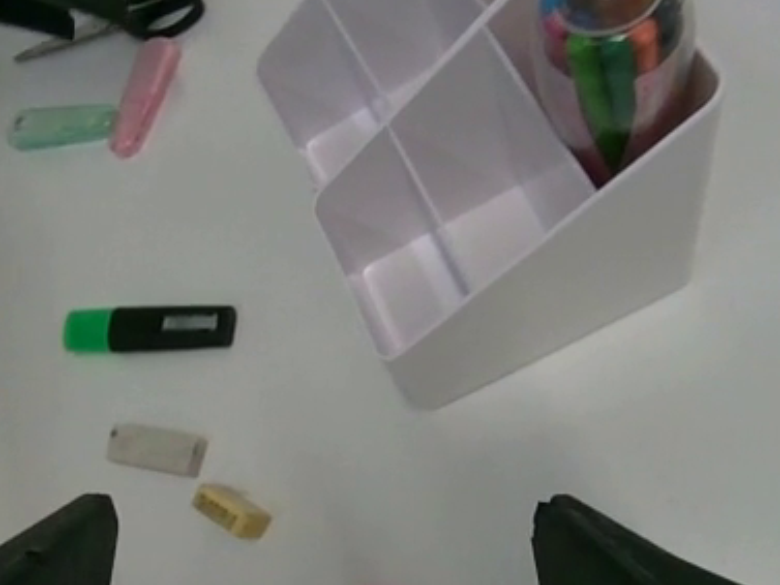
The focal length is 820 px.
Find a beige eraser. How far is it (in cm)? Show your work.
Position in the image: (220, 503)
Edges: (199, 488), (264, 532)
Apparent size = sqrt((264 - 199)^2 + (532 - 488)^2) = 78 px
Physical size: about 3.8 cm
Depth = focal length * physical size / apparent size = 820 * 3.8 / 78 = 39.9 cm
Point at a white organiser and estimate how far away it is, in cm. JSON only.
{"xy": [481, 249], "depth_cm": 41.3}
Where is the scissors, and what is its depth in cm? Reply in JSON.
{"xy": [164, 5], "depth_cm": 55.0}
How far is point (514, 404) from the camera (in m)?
0.383
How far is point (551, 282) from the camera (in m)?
0.321
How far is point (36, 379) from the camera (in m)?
0.485
